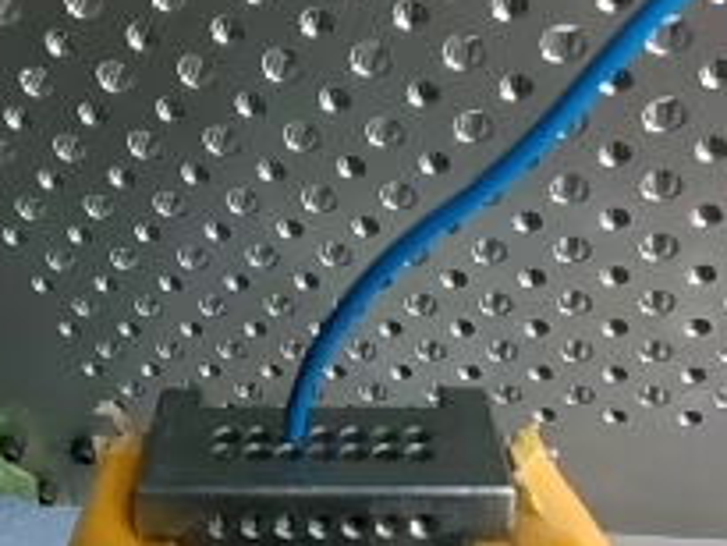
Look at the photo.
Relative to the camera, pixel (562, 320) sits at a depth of 29.0 centimeters.
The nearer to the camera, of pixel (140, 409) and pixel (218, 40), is pixel (218, 40).
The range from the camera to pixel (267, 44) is 23.5 centimeters.
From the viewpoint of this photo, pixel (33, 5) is 23.6 centimeters away.
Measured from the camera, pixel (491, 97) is 23.8 centimeters away.
